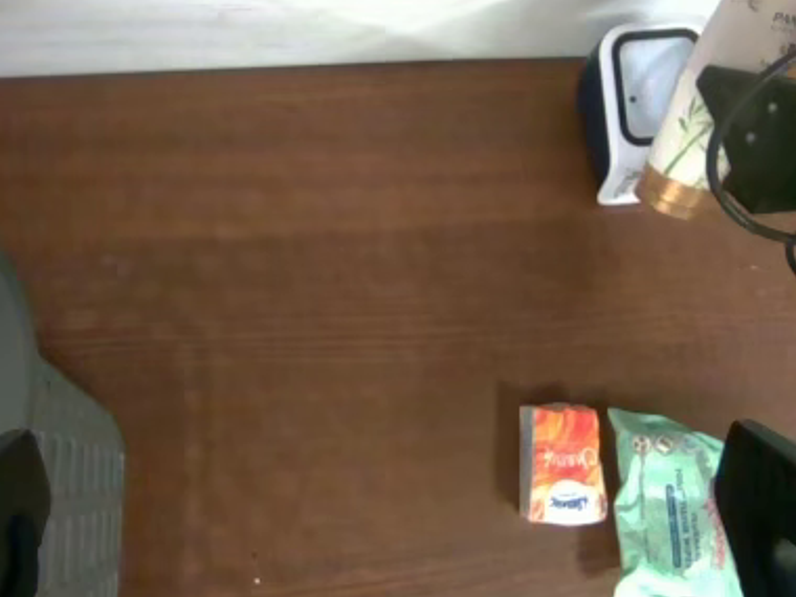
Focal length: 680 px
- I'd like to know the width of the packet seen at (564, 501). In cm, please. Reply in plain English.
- About 5.4 centimetres, judging by the image.
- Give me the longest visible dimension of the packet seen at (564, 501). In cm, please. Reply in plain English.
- Maybe 7.8 centimetres.
